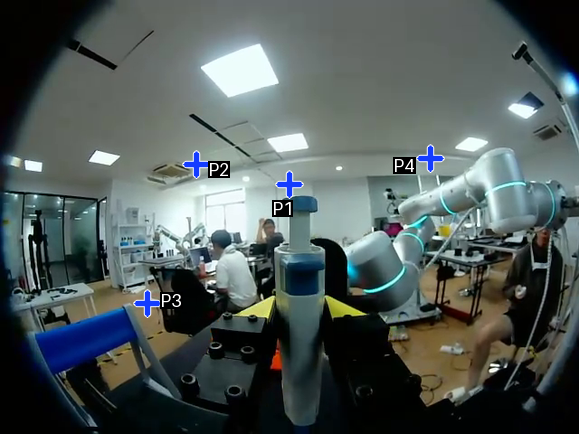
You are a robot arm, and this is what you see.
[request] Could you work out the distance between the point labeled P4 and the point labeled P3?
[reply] 21 feet
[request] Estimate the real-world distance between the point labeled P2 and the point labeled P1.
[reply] 9 feet
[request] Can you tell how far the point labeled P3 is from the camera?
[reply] 8 feet
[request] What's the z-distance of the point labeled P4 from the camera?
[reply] 11 feet
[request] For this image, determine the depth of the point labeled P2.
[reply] 11 feet
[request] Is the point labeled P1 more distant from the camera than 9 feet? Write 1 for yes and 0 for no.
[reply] 1
